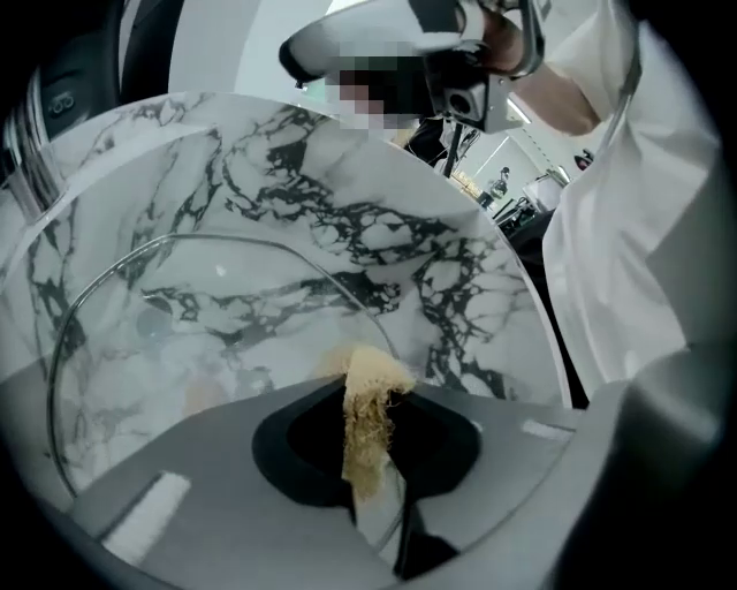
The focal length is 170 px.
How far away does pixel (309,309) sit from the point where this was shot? It's 19.8 cm away.
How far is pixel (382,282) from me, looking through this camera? It's 27.0 cm away.
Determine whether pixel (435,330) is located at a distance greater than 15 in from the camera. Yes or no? No
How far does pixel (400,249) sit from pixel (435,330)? Close to 11.9 cm.
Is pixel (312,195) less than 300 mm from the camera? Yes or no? Yes
